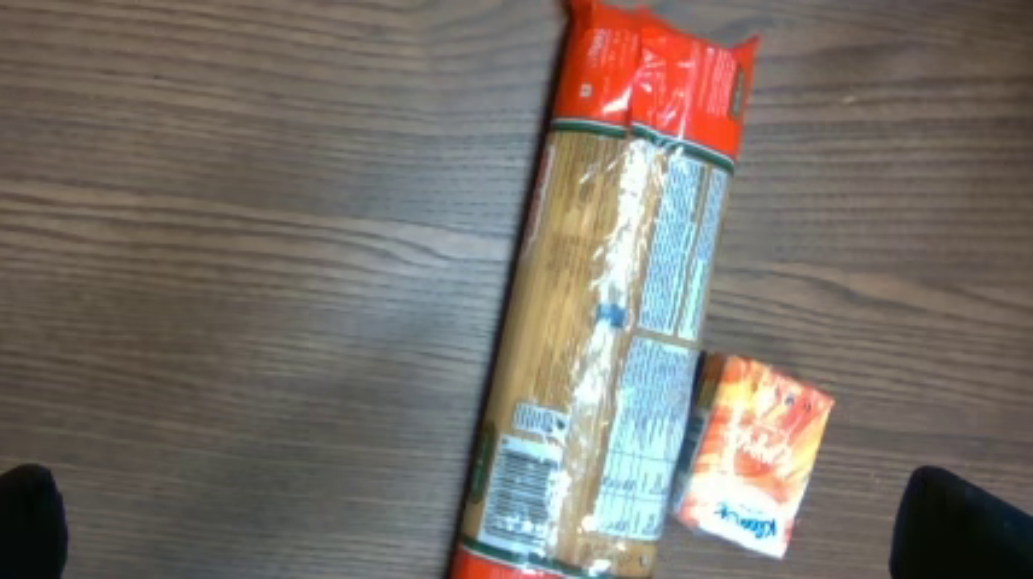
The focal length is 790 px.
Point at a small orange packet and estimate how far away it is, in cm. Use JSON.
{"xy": [761, 413], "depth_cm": 33.3}
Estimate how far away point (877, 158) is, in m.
0.379
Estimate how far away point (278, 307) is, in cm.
34.0
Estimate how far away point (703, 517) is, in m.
0.325
